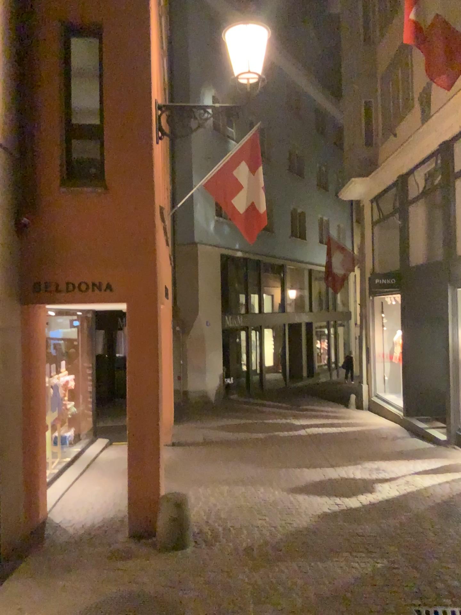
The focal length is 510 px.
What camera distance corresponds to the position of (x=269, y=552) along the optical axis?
4172mm

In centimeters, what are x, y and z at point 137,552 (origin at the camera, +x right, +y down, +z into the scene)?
(-75, 203, 414)

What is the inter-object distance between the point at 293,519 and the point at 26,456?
2.52m

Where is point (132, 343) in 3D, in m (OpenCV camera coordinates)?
(-0.88, 0.39, 4.64)

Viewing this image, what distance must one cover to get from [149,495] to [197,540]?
57cm

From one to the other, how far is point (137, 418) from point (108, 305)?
42.1 inches

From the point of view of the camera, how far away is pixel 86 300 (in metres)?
4.70

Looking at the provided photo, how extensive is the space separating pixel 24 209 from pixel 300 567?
12.4ft

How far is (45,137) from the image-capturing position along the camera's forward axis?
15.3 ft

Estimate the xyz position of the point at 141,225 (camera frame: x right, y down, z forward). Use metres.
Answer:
(-0.81, -0.69, 4.73)

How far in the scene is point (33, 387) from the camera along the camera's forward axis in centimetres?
457

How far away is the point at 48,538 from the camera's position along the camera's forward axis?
14.4ft

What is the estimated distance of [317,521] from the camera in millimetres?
4832

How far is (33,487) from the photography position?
4.45 metres

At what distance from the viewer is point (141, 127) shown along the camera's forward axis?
476cm

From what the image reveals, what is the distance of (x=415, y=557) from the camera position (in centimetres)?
411

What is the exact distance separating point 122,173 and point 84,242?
735 mm
